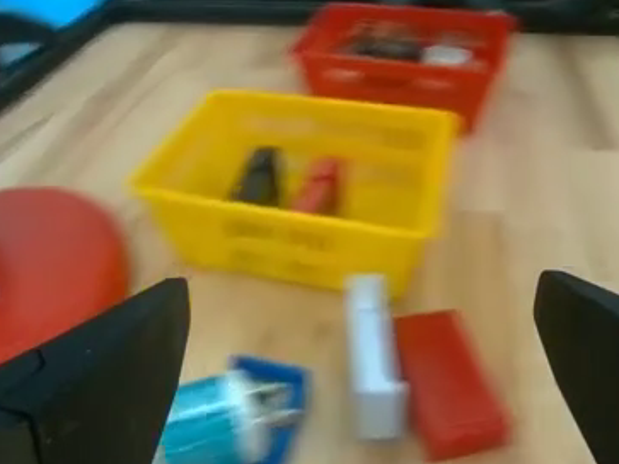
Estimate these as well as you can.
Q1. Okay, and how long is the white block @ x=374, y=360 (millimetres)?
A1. It measures roughly 67 millimetres.

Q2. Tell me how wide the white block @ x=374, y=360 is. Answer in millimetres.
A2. 18 millimetres, roughly.

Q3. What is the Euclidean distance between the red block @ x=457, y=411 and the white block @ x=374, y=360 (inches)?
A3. roughly 1.5 inches

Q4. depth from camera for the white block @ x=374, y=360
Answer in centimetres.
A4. 21.6 centimetres or so.

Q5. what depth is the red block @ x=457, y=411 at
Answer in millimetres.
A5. The depth is 216 millimetres.

